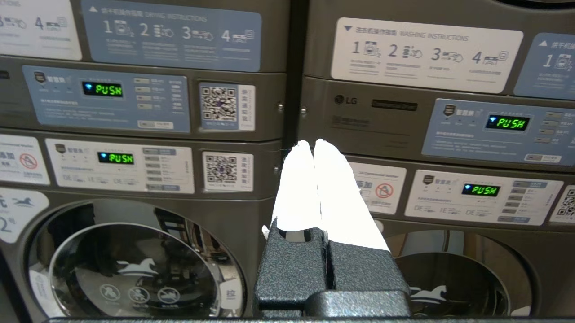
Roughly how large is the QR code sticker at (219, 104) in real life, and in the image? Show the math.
Real span ≈ 6.2 cm
Edges: (219, 86), (219, 120)
Span in the image = 120 - 86 = 34 px
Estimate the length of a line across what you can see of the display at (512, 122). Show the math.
Real span ≈ 7.0 cm
Edges: (487, 121), (527, 124)
Span in the image = √((527 - 487)² + (124 - 121)²) = 40 px
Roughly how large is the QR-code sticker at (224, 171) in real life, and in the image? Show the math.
Real span ≈ 9.8 cm
Edges: (204, 171), (252, 172)
Span in the image = √((252 - 204)² + (172 - 171)²) = 48 px
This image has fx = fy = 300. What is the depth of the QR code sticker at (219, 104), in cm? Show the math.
Distance from the camera = focal length · real span / span in the image = 300 · 6.2 / 34 = 54.7 cm
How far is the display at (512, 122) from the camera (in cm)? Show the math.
Distance from the camera = focal length · real span / span in the image = 300 · 7.0 / 40 = 52.5 cm
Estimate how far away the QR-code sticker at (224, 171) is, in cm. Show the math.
Distance from the camera = focal length · real span / span in the image = 300 · 9.8 / 48 = 61.2 cm
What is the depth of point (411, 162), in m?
0.548
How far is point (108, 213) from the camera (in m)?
0.641
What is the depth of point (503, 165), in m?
0.538
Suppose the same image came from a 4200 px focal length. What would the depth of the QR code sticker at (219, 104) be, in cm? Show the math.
Distance from the camera = focal length · real span / span in the image = 4200 · 6.2 / 34 = 765.9 cm
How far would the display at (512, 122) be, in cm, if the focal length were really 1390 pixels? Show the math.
Distance from the camera = focal length · real span / span in the image = 1390 · 7.0 / 40 = 243.2 cm
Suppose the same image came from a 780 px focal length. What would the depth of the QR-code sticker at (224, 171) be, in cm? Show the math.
Distance from the camera = focal length · real span / span in the image = 780 · 9.8 / 48 = 159.3 cm
